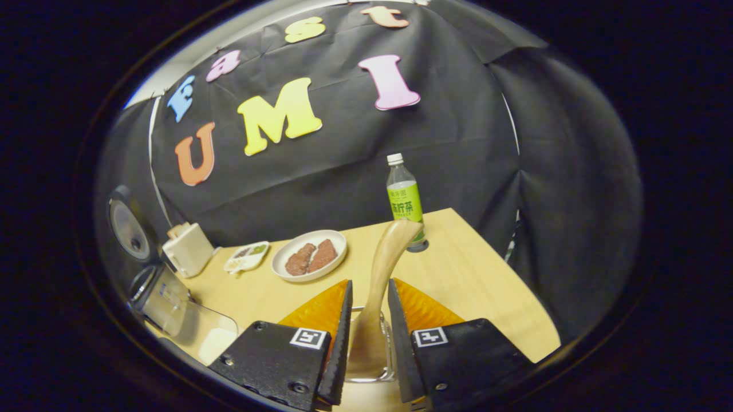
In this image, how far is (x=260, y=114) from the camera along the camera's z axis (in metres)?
0.564

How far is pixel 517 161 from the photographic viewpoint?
53.7 centimetres

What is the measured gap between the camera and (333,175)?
0.651 m

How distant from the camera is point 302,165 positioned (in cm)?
63.7

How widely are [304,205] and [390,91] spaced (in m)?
0.583

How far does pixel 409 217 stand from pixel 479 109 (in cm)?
58.0

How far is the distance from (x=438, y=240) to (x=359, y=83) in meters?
0.647

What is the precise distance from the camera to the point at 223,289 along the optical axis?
338 mm

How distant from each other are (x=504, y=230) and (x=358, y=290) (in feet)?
2.535

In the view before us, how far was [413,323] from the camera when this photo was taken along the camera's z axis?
0.260ft

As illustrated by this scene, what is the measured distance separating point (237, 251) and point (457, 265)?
0.666m

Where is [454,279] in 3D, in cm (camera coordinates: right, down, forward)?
(14.3, 12.7, 25.2)

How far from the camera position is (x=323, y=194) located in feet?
2.216

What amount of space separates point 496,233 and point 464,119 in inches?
22.80

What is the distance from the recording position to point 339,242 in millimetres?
440

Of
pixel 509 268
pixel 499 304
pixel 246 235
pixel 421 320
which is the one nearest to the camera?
pixel 421 320

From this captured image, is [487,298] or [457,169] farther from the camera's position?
[457,169]

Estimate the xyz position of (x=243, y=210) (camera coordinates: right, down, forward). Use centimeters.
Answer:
(-53.3, 0.4, 67.1)

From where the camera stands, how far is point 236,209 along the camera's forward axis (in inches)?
26.14

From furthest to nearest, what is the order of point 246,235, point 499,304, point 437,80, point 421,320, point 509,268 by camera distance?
1. point 246,235
2. point 437,80
3. point 509,268
4. point 499,304
5. point 421,320

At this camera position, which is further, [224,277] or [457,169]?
[457,169]

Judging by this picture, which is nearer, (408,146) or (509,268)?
(509,268)

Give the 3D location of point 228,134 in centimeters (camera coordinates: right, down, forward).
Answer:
(-60.7, -37.8, 56.9)
